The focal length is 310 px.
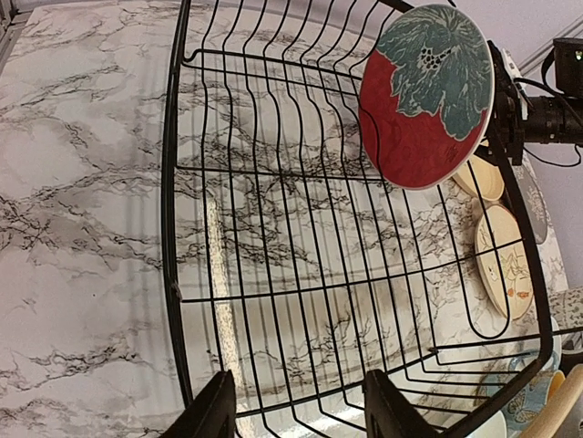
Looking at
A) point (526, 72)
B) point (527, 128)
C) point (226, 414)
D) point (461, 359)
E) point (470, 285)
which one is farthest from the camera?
point (526, 72)

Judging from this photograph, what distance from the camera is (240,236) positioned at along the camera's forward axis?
0.290 metres

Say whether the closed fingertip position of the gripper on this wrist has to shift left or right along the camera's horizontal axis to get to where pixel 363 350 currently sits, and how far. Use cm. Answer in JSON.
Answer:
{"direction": "right", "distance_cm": 6.9}

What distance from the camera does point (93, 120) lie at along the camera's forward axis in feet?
0.862

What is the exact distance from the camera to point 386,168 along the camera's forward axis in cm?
35.0

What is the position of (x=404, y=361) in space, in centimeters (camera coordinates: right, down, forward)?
(12.3, 15.6, 31.6)

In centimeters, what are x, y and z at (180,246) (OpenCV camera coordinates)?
(-10.5, 1.9, 26.4)

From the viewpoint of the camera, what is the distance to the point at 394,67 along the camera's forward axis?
0.327 m

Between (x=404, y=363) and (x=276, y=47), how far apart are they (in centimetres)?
45.4

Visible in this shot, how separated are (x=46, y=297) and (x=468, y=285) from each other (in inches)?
20.09

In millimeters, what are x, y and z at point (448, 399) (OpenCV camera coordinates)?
(197, 226, 324)

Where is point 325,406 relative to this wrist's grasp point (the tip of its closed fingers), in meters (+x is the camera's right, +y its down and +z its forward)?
(0.027, 0.124, 0.172)

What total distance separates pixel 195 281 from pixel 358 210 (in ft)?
0.659

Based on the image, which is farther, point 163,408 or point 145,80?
point 145,80

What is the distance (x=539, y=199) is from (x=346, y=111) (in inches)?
22.02

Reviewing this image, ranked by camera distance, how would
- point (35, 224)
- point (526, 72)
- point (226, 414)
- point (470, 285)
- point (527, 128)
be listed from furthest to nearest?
point (526, 72), point (470, 285), point (527, 128), point (35, 224), point (226, 414)

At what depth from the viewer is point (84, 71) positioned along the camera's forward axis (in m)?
0.272

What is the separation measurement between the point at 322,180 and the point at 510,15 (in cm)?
66.0

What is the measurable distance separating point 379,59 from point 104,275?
1.286ft

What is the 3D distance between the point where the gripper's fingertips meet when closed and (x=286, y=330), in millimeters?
190

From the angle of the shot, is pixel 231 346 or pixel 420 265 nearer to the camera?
pixel 231 346

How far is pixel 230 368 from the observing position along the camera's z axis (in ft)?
0.809

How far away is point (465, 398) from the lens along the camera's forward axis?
1.086ft

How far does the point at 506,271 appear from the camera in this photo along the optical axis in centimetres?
44.0

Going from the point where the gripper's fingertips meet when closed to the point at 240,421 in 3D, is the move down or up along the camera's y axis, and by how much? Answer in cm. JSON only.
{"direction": "down", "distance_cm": 12.0}

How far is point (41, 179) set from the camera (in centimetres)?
22.4

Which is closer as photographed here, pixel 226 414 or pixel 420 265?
pixel 226 414
